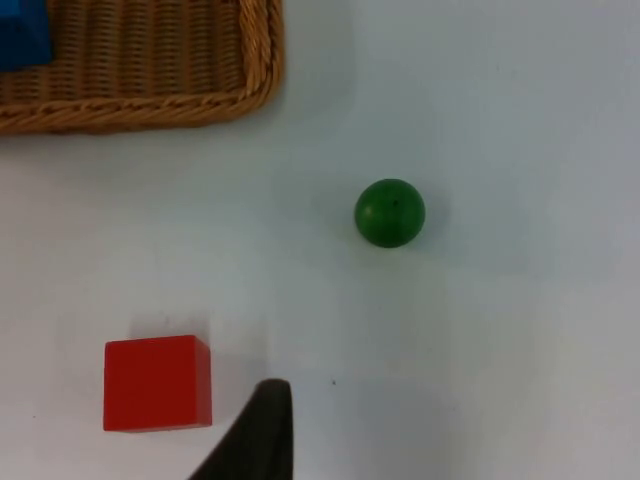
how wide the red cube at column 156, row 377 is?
~0.061 m.
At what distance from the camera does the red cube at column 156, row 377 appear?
~0.329 m.
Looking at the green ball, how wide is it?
~0.043 m.
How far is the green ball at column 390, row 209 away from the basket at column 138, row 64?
~0.210 m.
